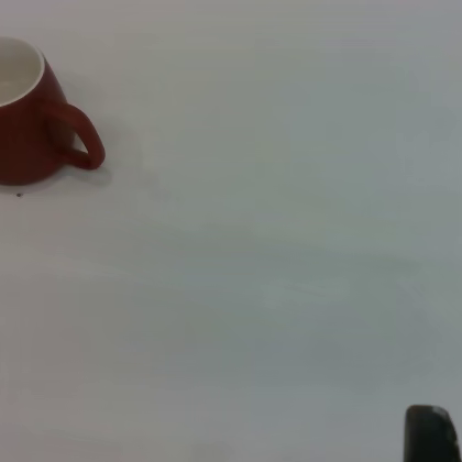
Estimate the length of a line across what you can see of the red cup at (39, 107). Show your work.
Actual size: about 10.4 cm
Edge pixels: (39, 51), (39, 180)
Size in the image = 180 - 51 = 129 px
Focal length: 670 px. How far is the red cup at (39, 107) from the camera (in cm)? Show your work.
Distance = focal length * actual size / size in the image = 670 * 10.4 / 129 = 54.0 cm
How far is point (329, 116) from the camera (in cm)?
61.9
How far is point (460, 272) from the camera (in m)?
0.550
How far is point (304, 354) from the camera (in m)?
0.502
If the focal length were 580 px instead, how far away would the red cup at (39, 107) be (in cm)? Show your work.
Distance = focal length * actual size / size in the image = 580 * 10.4 / 129 = 46.8 cm
